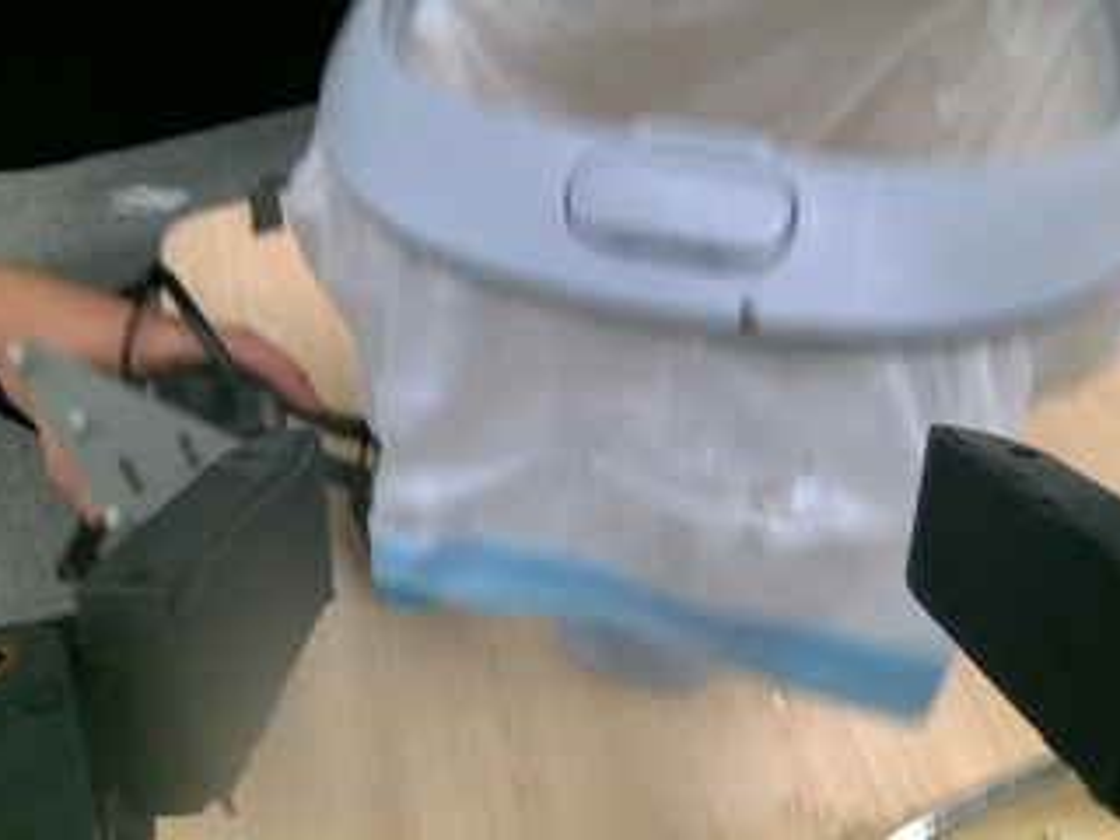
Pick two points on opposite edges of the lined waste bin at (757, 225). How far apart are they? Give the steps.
Real size ≈ 16.6 cm
Opposite edges: (358, 358), (1114, 358)
Size in pixels = 1114 − 358 = 756 px
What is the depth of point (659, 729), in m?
0.323
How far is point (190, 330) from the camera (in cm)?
31.1
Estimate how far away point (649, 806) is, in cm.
30.7
